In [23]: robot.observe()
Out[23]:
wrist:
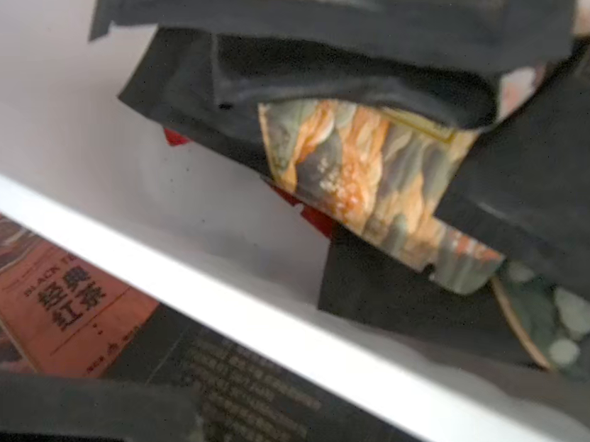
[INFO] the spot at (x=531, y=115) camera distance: 0.083 meters
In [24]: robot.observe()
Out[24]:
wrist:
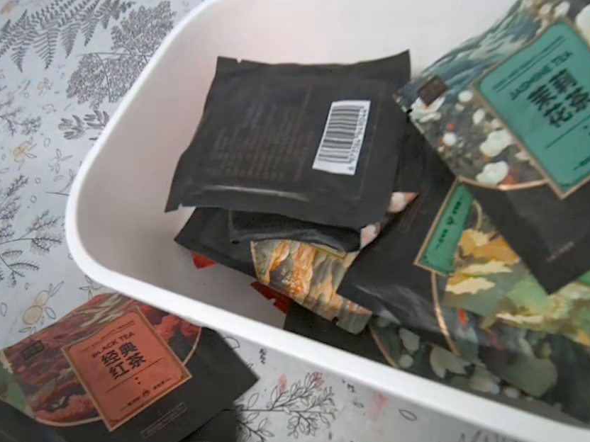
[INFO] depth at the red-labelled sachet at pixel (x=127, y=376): 0.204 meters
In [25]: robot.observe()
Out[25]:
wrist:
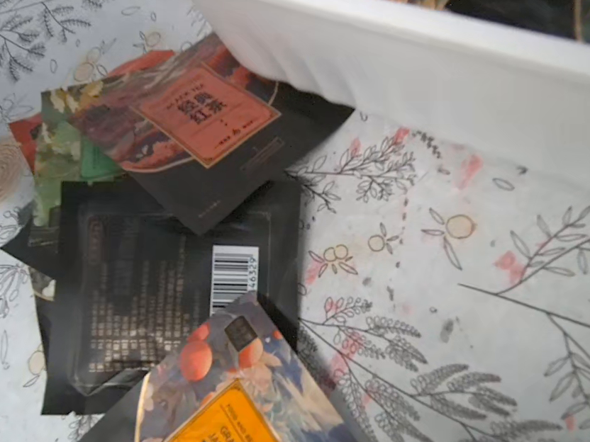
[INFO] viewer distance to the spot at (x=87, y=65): 0.263 meters
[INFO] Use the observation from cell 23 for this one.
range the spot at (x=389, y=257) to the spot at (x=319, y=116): 0.029 meters
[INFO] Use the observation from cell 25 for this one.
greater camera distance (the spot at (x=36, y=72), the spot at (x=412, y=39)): The spot at (x=36, y=72)
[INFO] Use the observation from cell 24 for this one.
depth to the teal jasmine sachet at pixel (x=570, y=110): 0.160 meters
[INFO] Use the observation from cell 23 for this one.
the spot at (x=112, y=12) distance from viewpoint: 0.098 meters
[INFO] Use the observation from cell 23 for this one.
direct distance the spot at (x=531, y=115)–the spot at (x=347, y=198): 0.034 meters
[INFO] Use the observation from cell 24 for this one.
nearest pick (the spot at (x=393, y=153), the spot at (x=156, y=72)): The spot at (x=393, y=153)
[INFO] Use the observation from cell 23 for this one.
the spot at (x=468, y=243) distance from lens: 0.082 meters
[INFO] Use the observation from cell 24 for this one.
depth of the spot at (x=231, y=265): 0.196 meters
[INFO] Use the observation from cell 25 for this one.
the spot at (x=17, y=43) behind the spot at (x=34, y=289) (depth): 0.091 meters
